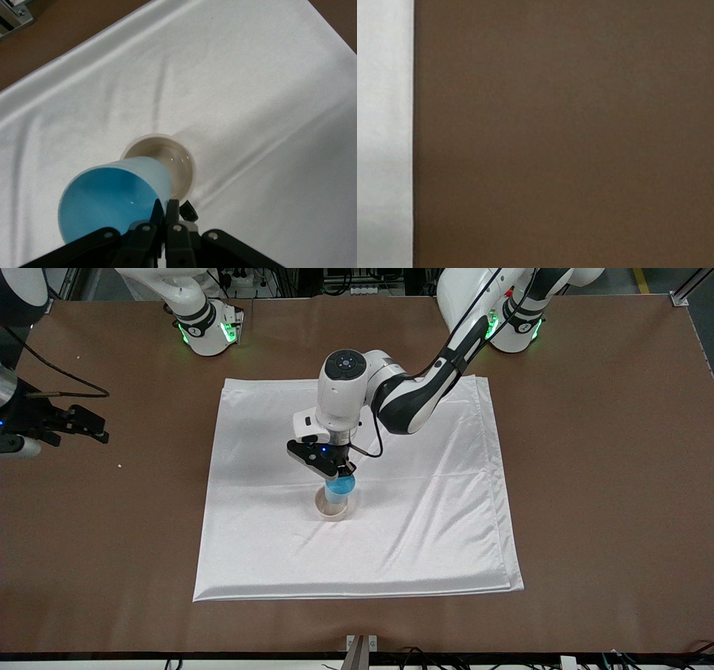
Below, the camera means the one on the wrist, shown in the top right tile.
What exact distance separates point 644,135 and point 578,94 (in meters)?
0.086

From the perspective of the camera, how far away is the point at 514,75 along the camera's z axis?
1.869ft

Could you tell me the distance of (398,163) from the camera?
1.836 ft

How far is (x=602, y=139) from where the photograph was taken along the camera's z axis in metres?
0.584

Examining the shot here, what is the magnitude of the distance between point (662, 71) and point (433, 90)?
24.6 centimetres

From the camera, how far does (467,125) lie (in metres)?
0.567

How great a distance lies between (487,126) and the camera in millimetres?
570

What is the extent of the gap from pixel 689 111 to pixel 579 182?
0.458 feet

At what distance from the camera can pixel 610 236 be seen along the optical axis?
591mm

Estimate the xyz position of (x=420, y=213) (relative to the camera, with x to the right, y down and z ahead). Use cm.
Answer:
(-12.8, 8.8, 56.7)

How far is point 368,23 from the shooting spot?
1.796ft

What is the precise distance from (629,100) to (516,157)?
0.448ft

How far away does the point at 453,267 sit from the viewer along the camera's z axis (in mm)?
575

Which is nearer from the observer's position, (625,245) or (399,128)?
(399,128)

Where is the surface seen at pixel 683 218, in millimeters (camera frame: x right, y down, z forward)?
(162, 94, 599)

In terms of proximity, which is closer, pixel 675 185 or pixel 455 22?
pixel 455 22

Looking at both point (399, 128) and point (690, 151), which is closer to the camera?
point (399, 128)

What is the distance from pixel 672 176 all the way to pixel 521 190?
0.166 m

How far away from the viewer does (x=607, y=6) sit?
22.68 inches

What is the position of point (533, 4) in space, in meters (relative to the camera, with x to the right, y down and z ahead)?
(-0.004, -0.136, 0.568)

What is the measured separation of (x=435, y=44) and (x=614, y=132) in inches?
8.45
